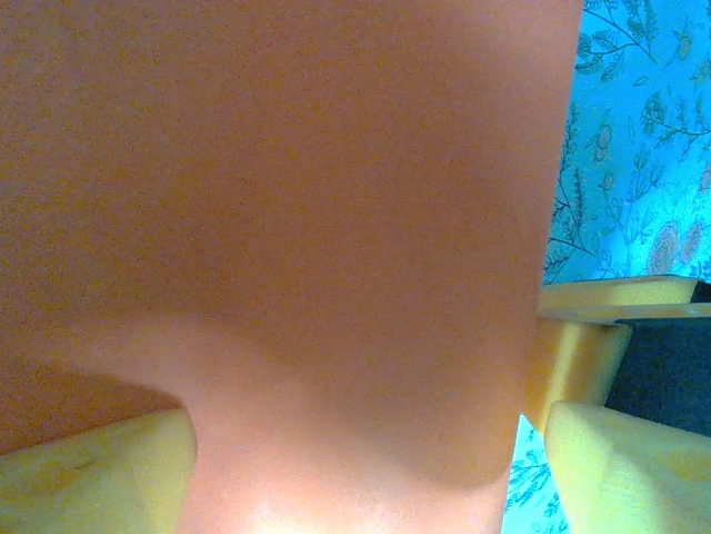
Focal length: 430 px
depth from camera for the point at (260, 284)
0.094 m.
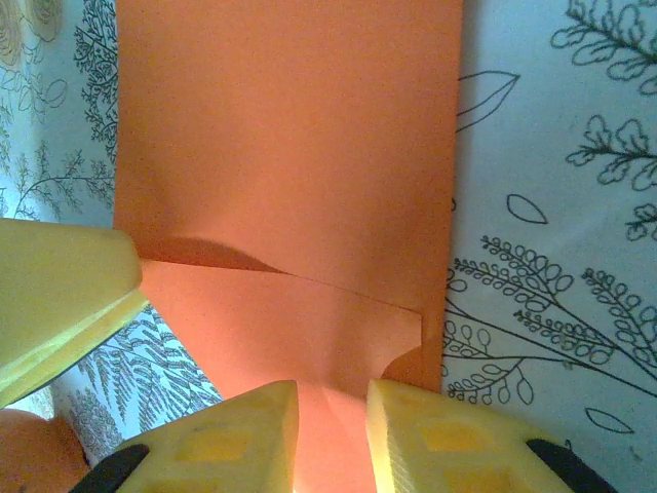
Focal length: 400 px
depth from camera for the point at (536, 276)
0.066 m.
